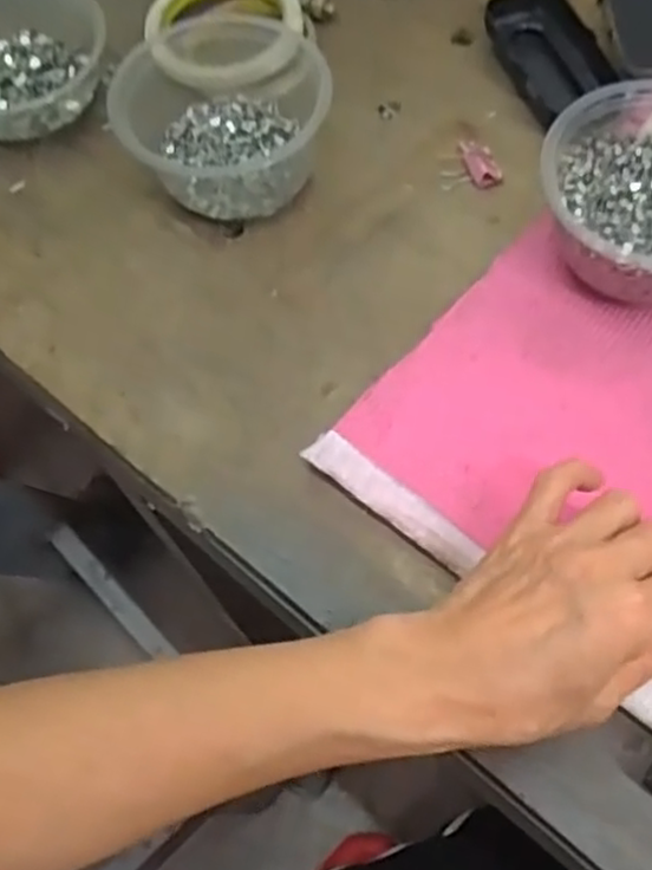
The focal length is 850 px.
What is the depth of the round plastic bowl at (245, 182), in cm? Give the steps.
Opposite edges: (105, 104), (330, 103)
Actual size ≈ 12.8 cm
Size in pixels = √((330 − 105)² + (104 − 103)²) = 225 px
Depth = focal length × actual size / size in pixels = 850 × 12.8 / 225 = 48.4 cm
